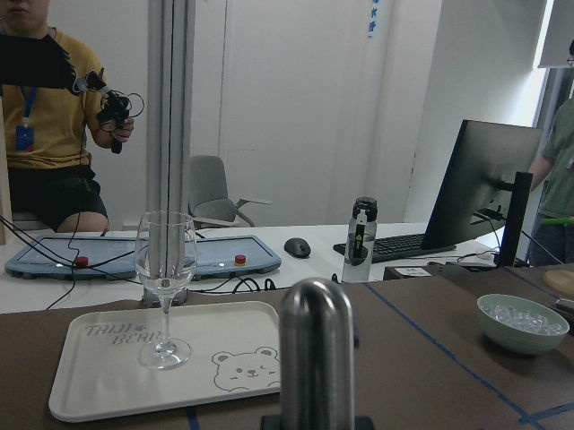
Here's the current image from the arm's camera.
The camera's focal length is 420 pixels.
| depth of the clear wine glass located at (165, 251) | 20.0 inches |
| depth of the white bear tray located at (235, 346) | 23.9 inches |
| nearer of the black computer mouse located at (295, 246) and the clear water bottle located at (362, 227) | the clear water bottle |
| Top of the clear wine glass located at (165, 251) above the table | 7.6 inches |
